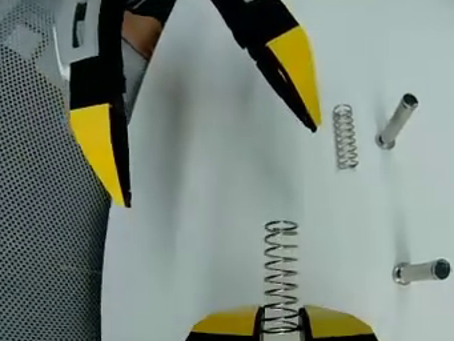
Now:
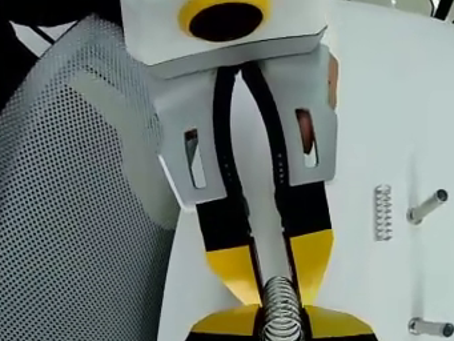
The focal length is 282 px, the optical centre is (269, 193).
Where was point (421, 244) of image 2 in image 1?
[396, 171]
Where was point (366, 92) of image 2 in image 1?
[321, 23]
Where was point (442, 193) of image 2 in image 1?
[410, 99]
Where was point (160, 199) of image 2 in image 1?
hidden
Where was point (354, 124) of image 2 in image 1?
hidden
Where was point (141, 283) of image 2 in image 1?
[87, 243]
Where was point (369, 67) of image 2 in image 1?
[324, 1]
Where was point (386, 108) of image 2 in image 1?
[344, 36]
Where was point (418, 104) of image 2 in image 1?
[381, 31]
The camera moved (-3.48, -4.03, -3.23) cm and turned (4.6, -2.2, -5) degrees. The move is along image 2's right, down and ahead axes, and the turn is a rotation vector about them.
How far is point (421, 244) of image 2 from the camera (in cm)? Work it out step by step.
Same point in image 1: (396, 171)
Lens distortion: too large to triangulate
Depth by eye ≈ 24.2 cm
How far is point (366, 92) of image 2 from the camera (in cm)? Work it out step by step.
Same point in image 1: (321, 23)
Lens distortion: too large to triangulate
Depth by eye ≈ 32.1 cm
